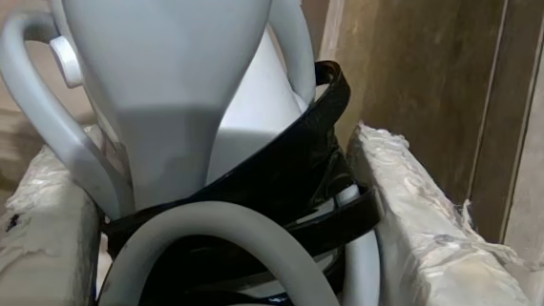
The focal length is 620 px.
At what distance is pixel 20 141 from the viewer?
575 mm

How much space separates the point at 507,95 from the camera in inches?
21.80

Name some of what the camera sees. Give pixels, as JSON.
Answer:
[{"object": "white plug", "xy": [165, 29]}]

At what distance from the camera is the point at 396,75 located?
0.767 meters

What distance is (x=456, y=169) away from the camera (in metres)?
0.609

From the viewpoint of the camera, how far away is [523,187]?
1.729ft

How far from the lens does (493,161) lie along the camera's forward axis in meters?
0.558

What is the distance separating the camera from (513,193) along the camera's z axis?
527 millimetres

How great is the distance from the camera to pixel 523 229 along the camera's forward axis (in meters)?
0.528
